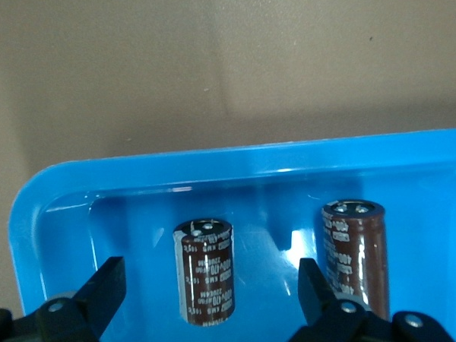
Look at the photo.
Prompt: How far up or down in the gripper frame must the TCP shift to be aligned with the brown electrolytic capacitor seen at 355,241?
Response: That's 1.1 inches up, gripper frame.

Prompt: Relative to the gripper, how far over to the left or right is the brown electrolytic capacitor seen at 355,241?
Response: 2.7 inches to the right or so.

